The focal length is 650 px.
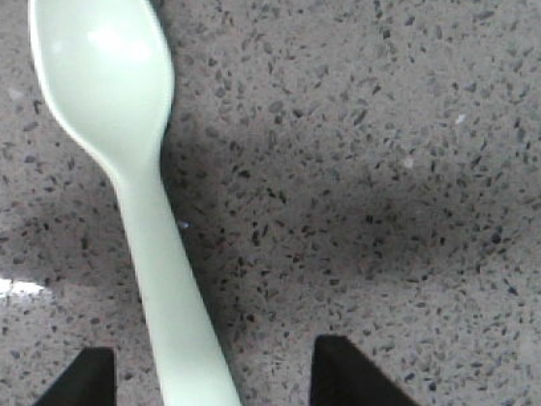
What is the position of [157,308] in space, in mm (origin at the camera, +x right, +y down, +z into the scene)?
(-29, 27, 166)

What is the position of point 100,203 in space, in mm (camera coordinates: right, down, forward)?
(-45, 0, 169)

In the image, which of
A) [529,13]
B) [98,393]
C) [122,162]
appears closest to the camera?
[98,393]

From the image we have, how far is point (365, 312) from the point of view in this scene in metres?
0.185

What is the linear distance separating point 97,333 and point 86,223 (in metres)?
0.030

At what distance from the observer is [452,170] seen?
184mm

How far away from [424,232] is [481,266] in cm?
1.9

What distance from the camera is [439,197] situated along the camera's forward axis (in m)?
0.184

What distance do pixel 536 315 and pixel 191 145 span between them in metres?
0.109

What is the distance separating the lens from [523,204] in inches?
7.42

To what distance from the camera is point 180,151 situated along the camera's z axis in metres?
0.171

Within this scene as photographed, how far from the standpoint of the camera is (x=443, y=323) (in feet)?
0.620

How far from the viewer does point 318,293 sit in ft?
0.598

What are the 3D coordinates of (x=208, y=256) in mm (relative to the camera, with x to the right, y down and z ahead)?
(-17, 15, 176)

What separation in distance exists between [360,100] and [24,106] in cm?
8.8

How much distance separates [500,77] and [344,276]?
6.7cm

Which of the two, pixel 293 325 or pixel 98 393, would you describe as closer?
pixel 98 393

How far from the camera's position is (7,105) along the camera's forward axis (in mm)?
162

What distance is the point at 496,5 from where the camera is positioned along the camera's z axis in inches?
7.09

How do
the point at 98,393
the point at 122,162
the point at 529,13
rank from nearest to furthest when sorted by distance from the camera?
the point at 98,393, the point at 122,162, the point at 529,13

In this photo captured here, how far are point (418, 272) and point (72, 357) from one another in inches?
3.86

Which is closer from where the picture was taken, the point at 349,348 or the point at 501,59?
the point at 349,348
